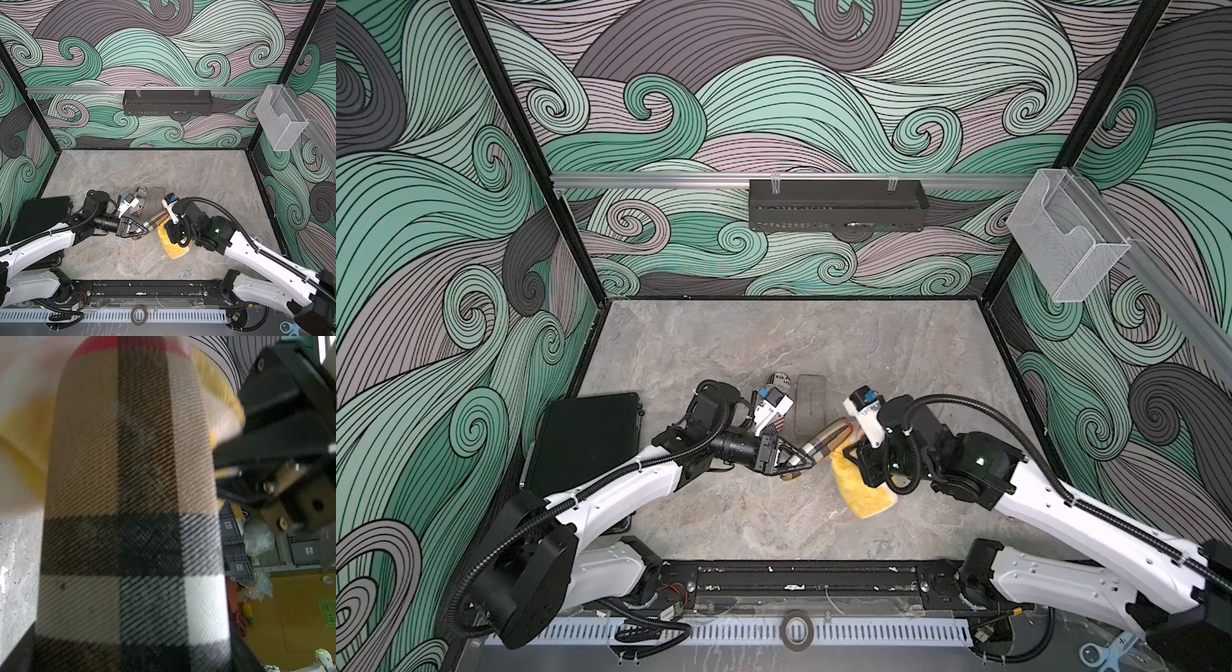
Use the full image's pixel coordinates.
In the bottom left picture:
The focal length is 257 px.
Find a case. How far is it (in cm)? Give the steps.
Position in the image: (131, 489)
Edge pixels: (44, 517), (218, 517)
Size in pixels = 218 - 44 = 174 px
Real size: about 6.0 cm
Distance = focal length * real size / size in pixels = 257 * 6.0 / 174 = 8.9 cm
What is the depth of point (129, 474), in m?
0.086
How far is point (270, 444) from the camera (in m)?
0.125
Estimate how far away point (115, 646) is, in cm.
7.4
